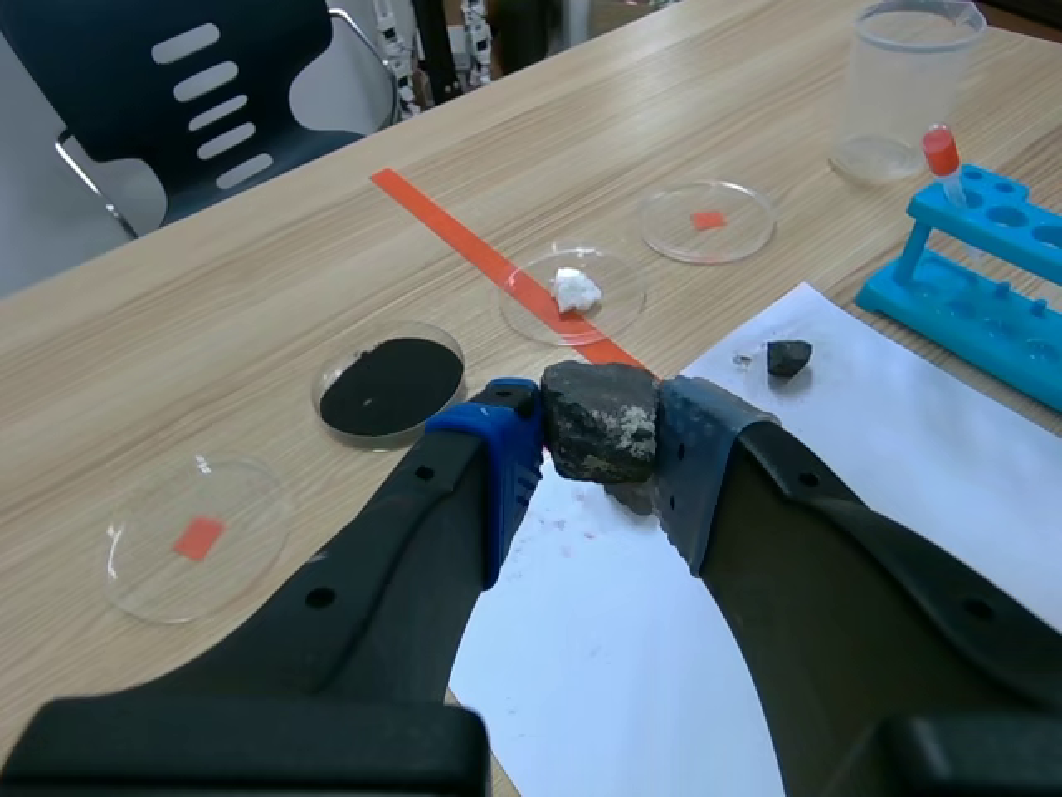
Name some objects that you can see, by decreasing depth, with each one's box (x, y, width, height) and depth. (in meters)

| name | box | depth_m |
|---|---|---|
| black chair | [0, 0, 398, 237] | 0.965 |
| orange tape strip | [690, 211, 37, 20] | 0.441 |
| clear petri dish | [639, 181, 138, 83] | 0.440 |
| orange tape strip | [372, 169, 272, 198] | 0.406 |
| clear petri dish | [499, 244, 146, 101] | 0.397 |
| white chunk | [551, 267, 51, 47] | 0.388 |
| clear plastic cup | [830, 0, 156, 183] | 0.386 |
| petri dish with black powder | [312, 322, 153, 128] | 0.365 |
| blue test tube rack | [856, 164, 206, 246] | 0.333 |
| clear petri dish | [105, 455, 185, 168] | 0.319 |
| orange tape strip | [173, 516, 53, 45] | 0.318 |
| test tube with red cap | [923, 125, 58, 139] | 0.278 |
| white paper sheet | [451, 286, 611, 511] | 0.262 |

